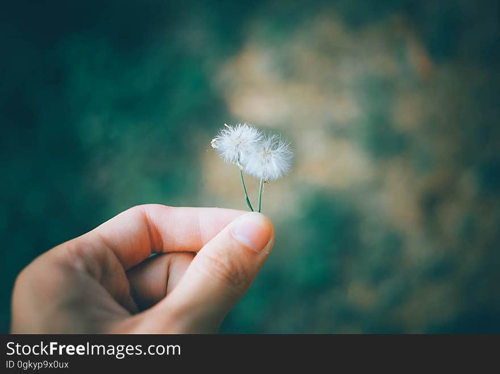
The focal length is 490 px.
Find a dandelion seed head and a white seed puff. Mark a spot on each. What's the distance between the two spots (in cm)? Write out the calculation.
Dandelion seed head: at (269, 159), depth ≈ 16.8 cm
White seed puff: at (237, 143), depth ≈ 17.2 cm
Offset across the image ≈ 1.3 cm
Depth offset = 17.2 − 16.8 = 0.4 cm
Distance = √(offset across the image² + depth offset²) = √(1.3² + 0.4²) = 1.4 cm
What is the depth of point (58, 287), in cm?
14.2
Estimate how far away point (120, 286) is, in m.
0.172
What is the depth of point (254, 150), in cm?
16.9
